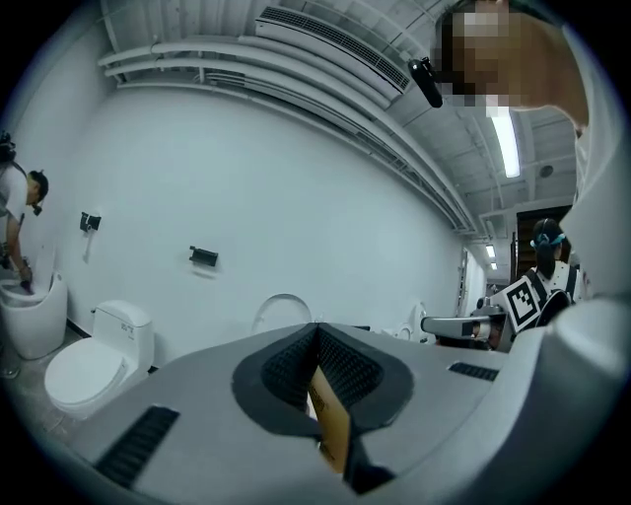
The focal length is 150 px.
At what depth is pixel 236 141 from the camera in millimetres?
956

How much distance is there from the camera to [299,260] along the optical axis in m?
1.123

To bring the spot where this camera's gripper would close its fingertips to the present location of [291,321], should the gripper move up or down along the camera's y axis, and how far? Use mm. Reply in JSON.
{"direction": "down", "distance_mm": 353}

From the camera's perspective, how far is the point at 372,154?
4.435 feet

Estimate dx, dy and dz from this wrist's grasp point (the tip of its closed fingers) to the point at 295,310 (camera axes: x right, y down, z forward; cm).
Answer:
(-12.8, 29.2, 73.8)

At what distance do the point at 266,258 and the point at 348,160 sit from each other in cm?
124.2

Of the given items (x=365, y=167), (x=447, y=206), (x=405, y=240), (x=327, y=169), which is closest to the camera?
(x=327, y=169)

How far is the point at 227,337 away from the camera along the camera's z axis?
89.0 centimetres

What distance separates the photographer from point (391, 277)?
58.75 inches

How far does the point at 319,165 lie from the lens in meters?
1.229

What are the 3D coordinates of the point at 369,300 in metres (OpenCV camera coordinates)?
(0.521, 0.466, 1.359)

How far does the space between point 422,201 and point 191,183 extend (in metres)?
2.669

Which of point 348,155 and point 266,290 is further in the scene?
point 348,155

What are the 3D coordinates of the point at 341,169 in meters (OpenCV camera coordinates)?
(0.253, -0.804, 1.317)

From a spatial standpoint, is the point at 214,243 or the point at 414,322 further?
the point at 414,322

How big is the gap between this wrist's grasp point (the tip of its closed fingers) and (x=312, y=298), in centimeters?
108.1

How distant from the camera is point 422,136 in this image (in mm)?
1245

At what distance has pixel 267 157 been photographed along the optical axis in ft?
3.463

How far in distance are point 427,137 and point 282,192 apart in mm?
1791

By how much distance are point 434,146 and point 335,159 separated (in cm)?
131.0

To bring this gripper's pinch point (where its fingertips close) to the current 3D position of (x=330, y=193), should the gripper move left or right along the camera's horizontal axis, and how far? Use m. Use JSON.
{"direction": "right", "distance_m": 0.127}

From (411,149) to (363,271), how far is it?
138.9 cm

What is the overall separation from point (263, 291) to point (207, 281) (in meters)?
0.397

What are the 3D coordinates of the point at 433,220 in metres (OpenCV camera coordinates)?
(1.841, -0.499, 1.949)

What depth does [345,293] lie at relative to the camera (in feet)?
4.140

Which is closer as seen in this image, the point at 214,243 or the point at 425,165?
the point at 214,243

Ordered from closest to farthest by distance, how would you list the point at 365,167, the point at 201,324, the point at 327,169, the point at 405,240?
the point at 201,324, the point at 327,169, the point at 365,167, the point at 405,240
